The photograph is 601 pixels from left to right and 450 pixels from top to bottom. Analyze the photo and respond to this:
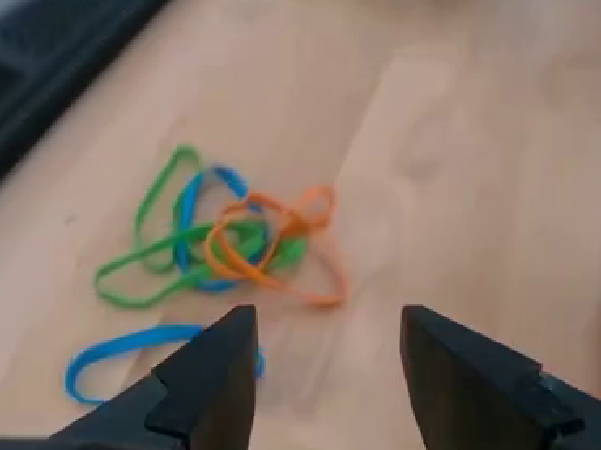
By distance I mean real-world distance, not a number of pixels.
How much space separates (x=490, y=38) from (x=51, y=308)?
32.4cm

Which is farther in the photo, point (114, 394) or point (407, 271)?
point (407, 271)

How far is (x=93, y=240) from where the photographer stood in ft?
0.817

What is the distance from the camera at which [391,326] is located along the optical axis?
233 mm

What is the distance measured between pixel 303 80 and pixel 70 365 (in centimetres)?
21.3

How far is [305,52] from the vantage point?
346mm

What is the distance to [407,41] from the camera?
36.0 cm

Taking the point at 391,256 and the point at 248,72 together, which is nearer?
the point at 391,256

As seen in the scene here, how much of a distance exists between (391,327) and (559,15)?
0.292 meters

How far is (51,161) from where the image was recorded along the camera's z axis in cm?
27.7

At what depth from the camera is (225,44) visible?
0.346 metres

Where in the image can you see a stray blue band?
[127,358]

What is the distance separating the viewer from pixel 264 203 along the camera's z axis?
0.256 m

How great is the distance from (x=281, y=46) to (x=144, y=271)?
0.186 meters

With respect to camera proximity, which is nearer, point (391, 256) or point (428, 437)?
point (428, 437)

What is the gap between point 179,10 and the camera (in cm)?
36.6

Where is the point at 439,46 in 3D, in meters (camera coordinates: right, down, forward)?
(0.093, -0.120, 0.359)

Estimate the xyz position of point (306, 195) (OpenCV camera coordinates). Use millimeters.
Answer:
(3, -15, 275)
